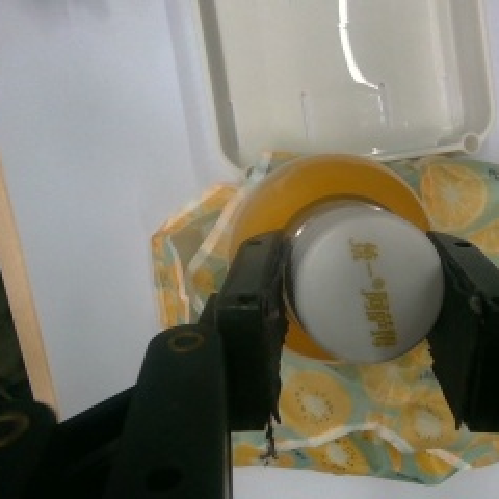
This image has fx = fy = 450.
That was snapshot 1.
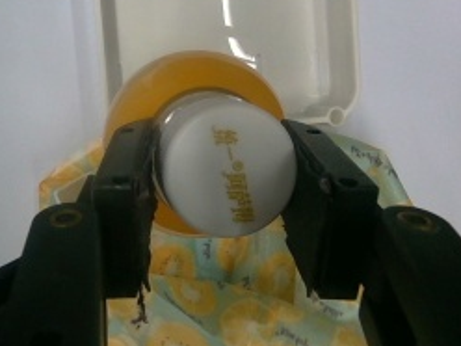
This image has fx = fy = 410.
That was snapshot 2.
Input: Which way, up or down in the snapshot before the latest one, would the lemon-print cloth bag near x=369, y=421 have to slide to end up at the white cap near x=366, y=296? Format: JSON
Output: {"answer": "up"}
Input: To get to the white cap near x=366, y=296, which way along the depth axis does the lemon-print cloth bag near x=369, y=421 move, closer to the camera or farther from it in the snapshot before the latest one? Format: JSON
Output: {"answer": "closer"}
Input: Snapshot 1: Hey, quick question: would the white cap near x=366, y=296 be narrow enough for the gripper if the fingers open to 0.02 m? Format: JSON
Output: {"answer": false}
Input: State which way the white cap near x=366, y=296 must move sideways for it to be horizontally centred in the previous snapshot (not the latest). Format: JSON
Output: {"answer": "left"}
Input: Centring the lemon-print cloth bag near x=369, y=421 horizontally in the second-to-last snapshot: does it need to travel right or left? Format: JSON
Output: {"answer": "left"}
